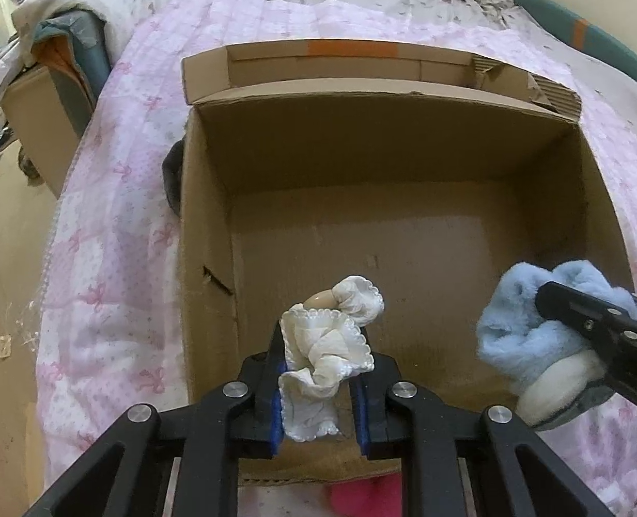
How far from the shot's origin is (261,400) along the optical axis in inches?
2.98

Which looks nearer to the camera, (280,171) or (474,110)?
(474,110)

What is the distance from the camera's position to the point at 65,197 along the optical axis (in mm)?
276

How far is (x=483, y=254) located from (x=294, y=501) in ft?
0.773

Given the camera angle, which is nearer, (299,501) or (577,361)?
(577,361)

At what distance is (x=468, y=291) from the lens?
0.763 ft

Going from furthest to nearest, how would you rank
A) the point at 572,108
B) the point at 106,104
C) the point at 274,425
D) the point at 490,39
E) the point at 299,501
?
the point at 490,39 > the point at 106,104 > the point at 572,108 > the point at 299,501 > the point at 274,425

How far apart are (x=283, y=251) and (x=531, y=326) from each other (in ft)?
0.565

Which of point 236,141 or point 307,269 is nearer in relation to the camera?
point 236,141

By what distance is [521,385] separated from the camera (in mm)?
127

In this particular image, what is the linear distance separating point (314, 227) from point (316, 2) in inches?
29.54

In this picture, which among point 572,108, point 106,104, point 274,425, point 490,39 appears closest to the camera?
point 274,425

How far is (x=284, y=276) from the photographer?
0.227 meters

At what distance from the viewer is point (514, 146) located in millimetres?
207

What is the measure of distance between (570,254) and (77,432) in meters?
0.421

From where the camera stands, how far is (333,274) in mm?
230

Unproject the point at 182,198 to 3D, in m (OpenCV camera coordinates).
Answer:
(-0.059, -0.026, 0.128)

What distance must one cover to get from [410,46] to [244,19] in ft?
1.419

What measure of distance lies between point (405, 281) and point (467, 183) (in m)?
0.115

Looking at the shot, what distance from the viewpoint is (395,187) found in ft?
0.836

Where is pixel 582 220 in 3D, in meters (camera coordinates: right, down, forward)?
(0.212, -0.028, 0.189)

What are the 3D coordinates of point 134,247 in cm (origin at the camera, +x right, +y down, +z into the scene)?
(-16.1, -0.8, 24.5)

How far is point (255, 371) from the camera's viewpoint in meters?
0.089
